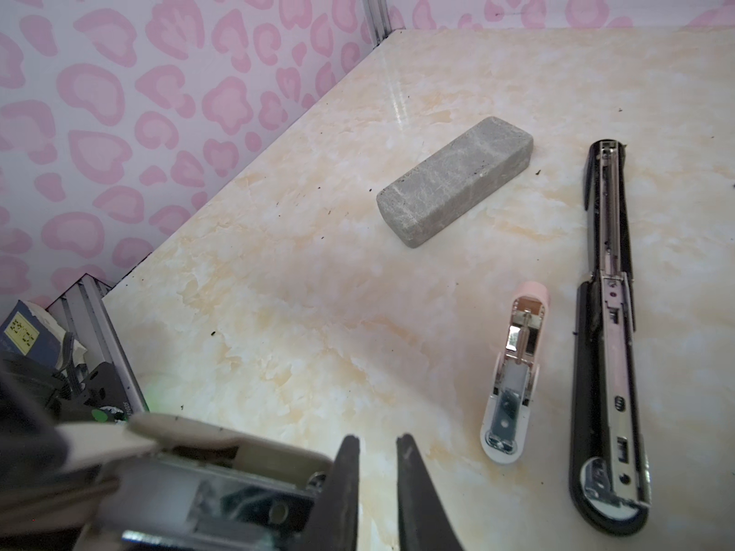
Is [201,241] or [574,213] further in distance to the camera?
[201,241]

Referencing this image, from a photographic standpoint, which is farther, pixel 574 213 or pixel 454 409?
pixel 574 213

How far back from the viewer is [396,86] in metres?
0.515

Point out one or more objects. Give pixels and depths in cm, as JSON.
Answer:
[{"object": "black stapler", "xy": [607, 334], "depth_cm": 19.8}, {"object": "small pink-and-white stapler", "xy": [517, 372], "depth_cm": 21.0}, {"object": "white stapler", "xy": [223, 476], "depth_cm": 7.8}, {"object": "grey speckled block", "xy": [455, 188], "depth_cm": 30.0}]

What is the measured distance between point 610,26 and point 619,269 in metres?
0.429

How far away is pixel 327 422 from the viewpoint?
25.6 cm

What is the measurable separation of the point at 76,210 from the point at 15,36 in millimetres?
201

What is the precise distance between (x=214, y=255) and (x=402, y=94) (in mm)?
367

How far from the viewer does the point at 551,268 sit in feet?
0.858

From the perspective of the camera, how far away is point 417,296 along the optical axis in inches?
11.45

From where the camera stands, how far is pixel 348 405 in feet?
0.847

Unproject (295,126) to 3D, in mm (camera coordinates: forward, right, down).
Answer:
(554, -127, -248)

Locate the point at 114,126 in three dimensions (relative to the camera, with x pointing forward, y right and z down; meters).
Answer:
(0.469, -0.375, -0.208)

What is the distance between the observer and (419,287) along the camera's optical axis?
29.5 cm

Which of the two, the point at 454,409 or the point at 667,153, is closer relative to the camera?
the point at 454,409

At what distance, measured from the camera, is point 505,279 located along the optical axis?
27.1cm

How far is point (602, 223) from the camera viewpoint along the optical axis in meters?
0.240

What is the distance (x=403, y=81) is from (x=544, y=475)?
21.01 inches
